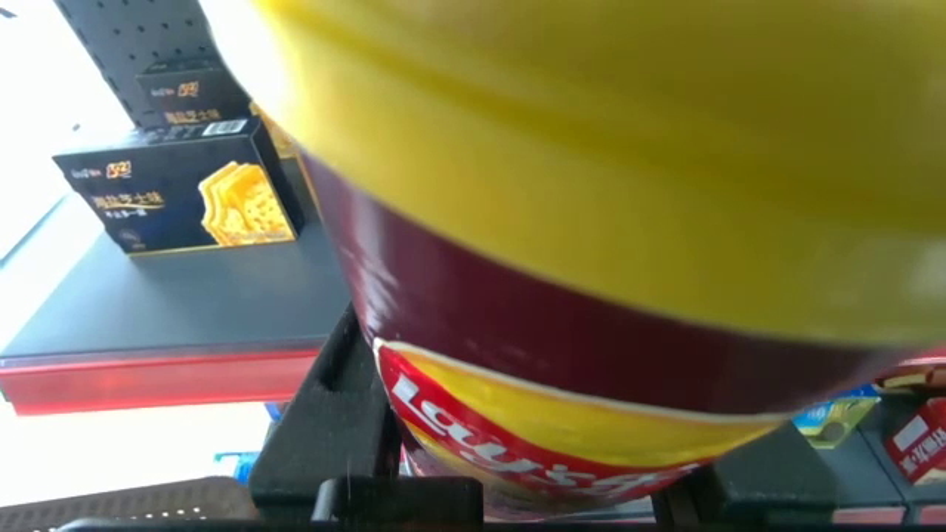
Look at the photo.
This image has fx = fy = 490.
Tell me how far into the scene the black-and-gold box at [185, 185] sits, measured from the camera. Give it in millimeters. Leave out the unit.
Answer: 377
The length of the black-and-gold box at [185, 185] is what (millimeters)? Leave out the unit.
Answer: 156
